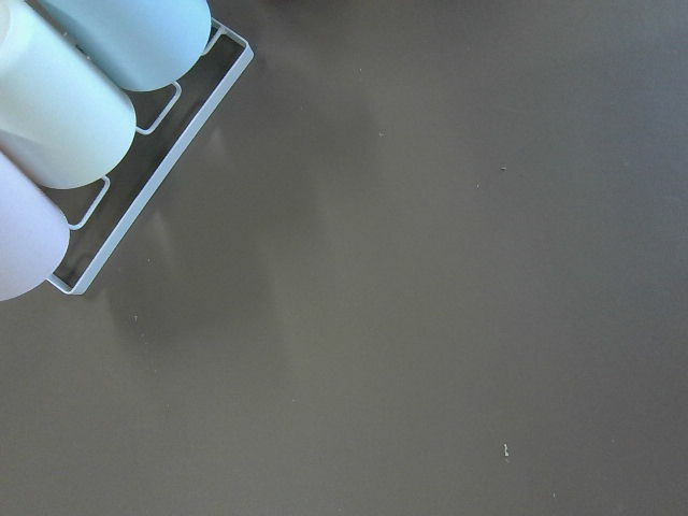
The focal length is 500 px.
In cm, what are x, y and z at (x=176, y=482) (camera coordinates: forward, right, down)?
(34.9, -11.7, 15.5)

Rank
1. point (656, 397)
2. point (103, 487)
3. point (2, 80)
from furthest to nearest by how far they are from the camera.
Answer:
1. point (103, 487)
2. point (656, 397)
3. point (2, 80)

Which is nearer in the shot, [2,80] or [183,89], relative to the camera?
[2,80]

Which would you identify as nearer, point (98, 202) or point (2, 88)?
point (2, 88)

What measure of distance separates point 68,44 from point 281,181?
0.157 metres

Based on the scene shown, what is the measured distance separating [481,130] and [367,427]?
0.728ft

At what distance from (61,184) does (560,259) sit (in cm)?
31.3

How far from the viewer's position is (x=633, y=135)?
34.5 centimetres

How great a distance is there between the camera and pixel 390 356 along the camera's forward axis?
34.5 cm

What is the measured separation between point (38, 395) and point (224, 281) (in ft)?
0.526

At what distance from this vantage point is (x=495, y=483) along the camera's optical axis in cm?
33.1

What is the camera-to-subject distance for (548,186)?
0.347m

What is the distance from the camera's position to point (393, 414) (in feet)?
1.119

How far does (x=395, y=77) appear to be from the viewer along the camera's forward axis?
0.364 m

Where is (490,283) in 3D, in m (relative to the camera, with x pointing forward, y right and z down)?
(0.344, 0.100, 0.015)

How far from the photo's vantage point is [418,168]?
0.356m

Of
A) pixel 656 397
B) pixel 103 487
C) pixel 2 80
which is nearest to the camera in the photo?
pixel 2 80

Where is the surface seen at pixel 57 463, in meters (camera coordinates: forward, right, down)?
(0.357, -0.206, 0.146)

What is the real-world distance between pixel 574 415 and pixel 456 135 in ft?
0.676

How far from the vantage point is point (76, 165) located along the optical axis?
0.871 feet

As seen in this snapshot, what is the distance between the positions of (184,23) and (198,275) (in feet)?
0.555

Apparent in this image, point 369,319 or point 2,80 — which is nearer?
point 2,80

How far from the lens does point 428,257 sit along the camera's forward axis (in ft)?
1.145
